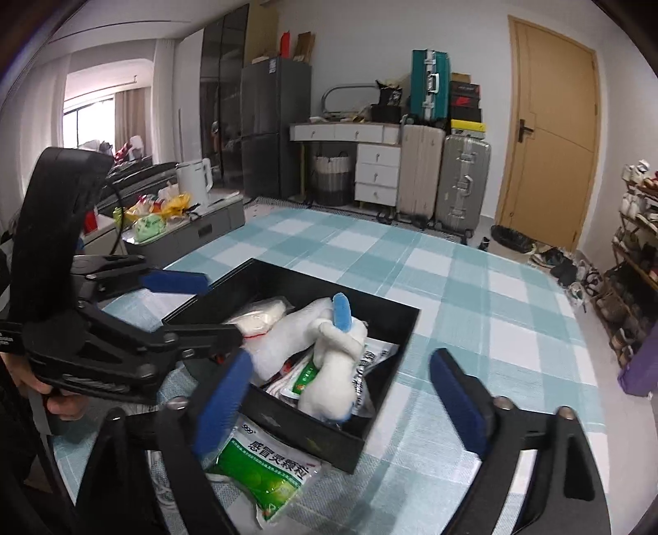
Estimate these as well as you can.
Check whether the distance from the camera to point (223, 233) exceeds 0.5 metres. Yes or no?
yes
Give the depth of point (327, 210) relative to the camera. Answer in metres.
2.038 metres
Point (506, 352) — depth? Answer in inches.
9.7 inches
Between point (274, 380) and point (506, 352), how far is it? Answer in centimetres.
25.5 centimetres
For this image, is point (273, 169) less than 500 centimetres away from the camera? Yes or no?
yes
